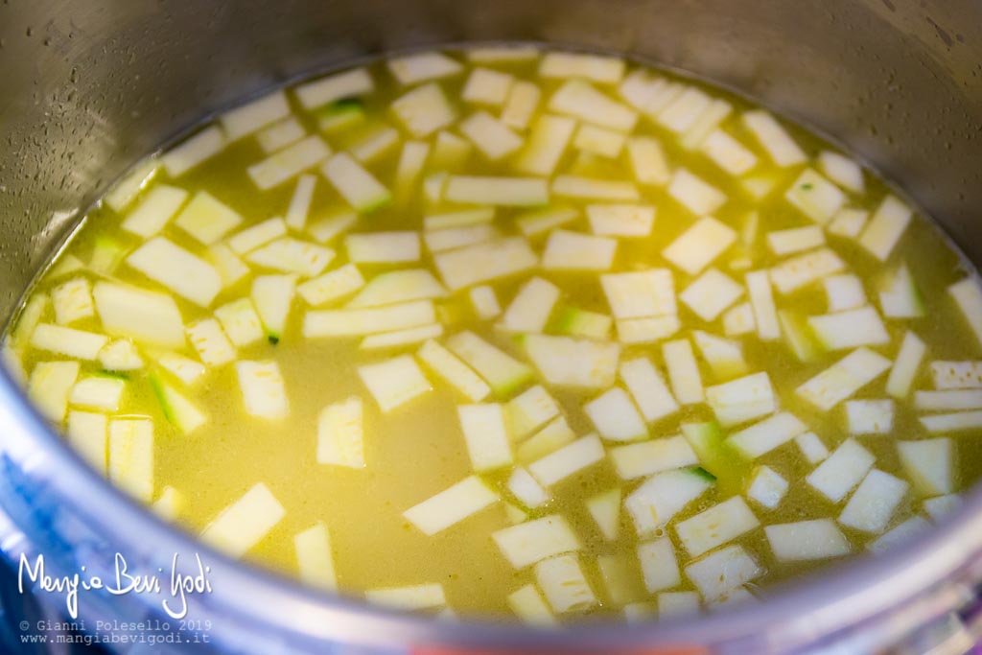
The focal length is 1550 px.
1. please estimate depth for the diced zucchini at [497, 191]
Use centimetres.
31.2 cm.
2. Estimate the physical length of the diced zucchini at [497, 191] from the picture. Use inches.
0.8 in.
